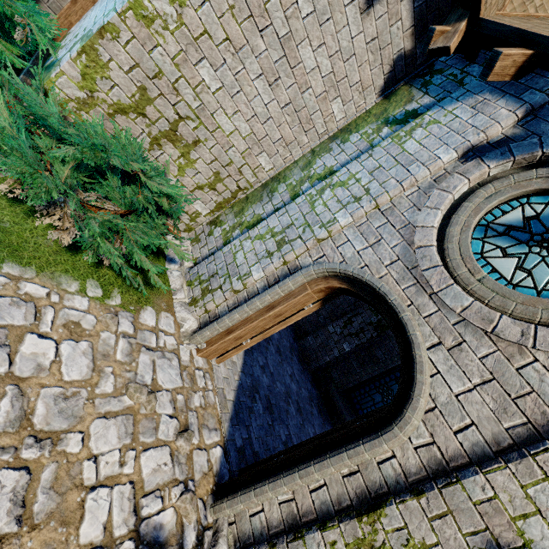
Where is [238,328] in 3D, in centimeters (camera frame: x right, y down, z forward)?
(-53, 82, 412)

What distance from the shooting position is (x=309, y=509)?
271 cm

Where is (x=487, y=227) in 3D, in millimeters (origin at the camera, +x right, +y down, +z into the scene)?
(2545, -558, 3277)

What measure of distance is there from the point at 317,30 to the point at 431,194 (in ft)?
9.06

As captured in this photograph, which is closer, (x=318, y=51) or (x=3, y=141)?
(x=3, y=141)

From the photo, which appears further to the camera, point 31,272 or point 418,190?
point 418,190

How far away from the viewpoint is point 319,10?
3639 millimetres

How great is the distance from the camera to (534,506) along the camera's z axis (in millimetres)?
2000

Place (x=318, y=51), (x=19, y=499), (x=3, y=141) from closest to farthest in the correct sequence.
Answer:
(x=19, y=499)
(x=3, y=141)
(x=318, y=51)

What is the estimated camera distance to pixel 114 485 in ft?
8.13

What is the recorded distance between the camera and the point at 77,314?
307cm

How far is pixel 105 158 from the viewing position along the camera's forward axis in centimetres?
311

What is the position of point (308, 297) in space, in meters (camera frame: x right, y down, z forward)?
(0.49, 0.33, 3.96)

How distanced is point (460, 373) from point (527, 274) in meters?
1.34

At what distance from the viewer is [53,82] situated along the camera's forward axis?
3.20m

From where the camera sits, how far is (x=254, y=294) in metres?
4.16

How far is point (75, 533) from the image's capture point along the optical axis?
6.95 feet

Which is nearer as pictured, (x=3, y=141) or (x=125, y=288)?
(x=3, y=141)

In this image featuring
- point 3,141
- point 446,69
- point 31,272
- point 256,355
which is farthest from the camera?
point 256,355

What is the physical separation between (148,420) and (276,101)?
4.74 m

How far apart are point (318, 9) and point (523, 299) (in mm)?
4298

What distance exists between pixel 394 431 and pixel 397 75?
532 centimetres

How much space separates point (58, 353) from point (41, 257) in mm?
1159
